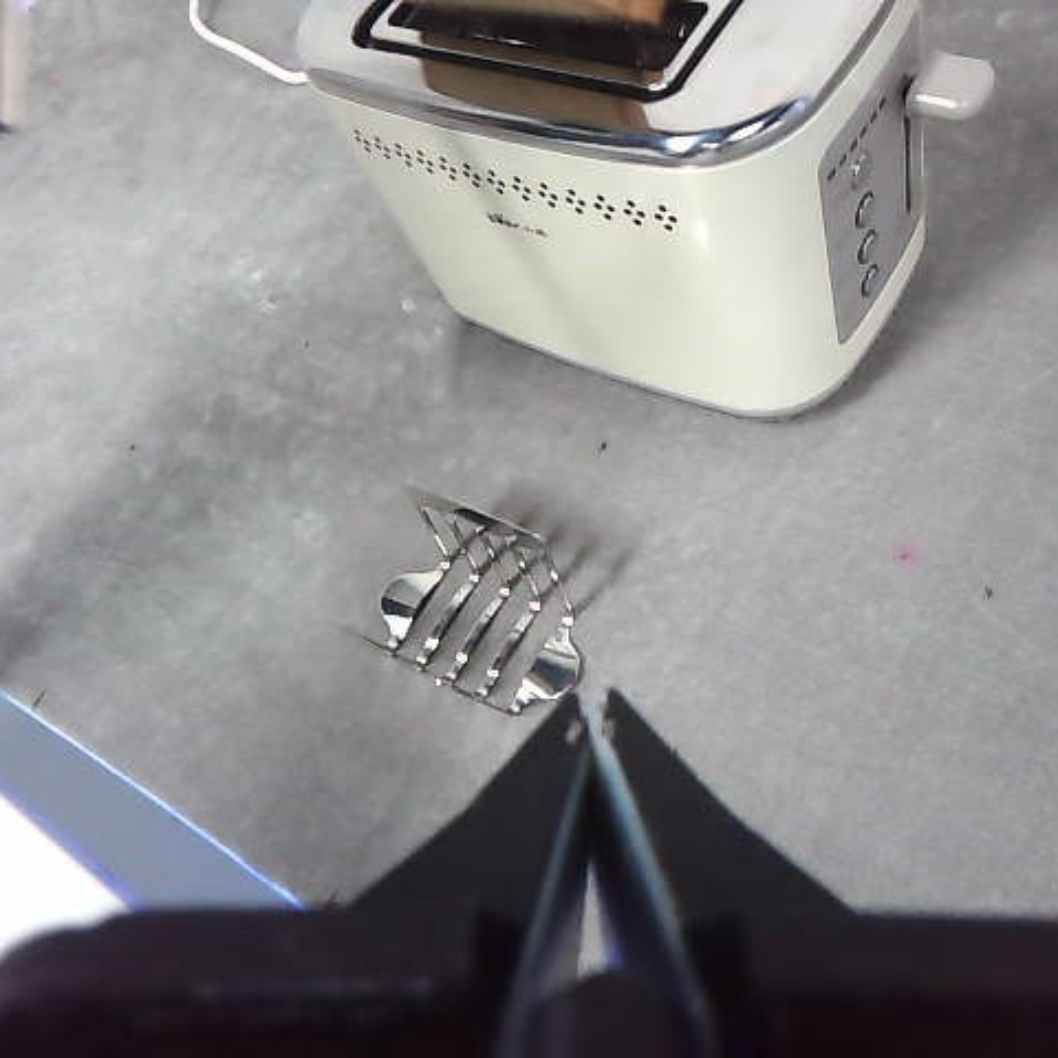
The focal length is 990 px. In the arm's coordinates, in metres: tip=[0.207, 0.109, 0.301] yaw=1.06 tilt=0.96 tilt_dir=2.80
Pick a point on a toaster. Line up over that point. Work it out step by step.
Toaster: pixel (664, 221)
Spot straight below the gripper: (775, 1028)
Gap right in the picture: about -0.005 m
Gap up in the picture: about 0.249 m
Picture right, in the arm's axes = (cos(yaw), sin(yaw)) = (cos(1.06), sin(1.06)) = (0.489, 0.872)
Picture up, in the arm's axes = (-sin(yaw), cos(yaw)) = (-0.872, 0.489)
Move = gap right * picture right + gap up * picture up = -0.005 * (0.489, 0.872) + 0.249 * (-0.872, 0.489) = (-0.220, 0.117) m
Target = tip + move = (0.207, 0.109) + (-0.220, 0.117) = (-0.013, 0.226) m
Length of the move = sqrt((-0.220)^2 + 0.117^2) = 0.249 m
Lined up already (within 0.02 m)? 0.249 >= 0.02, so no
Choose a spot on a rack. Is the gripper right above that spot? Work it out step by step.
Rack: pixel (483, 607)
Spot straight below the gripper: (775, 1028)
Gap right in the picture: about -0.121 m
Gap up in the picture: about 0.182 m
Picture right, in the arm's axes = (cos(yaw), sin(yaw)) = (cos(1.06), sin(1.06)) = (0.489, 0.872)
Picture up, in the arm's axes = (-sin(yaw), cos(yaw)) = (-0.872, 0.489)
Move = gap right * picture right + gap up * picture up = -0.121 * (0.489, 0.872) + 0.182 * (-0.872, 0.489) = (-0.218, -0.017) m
Target = tip + move = (0.207, 0.109) + (-0.218, -0.017) = (-0.011, 0.092) m
Length of the move = sqrt((-0.218)^2 + (-0.017)^2) = 0.219 m
Lined up (within 0.02 m)? 0.219 >= 0.02, so no
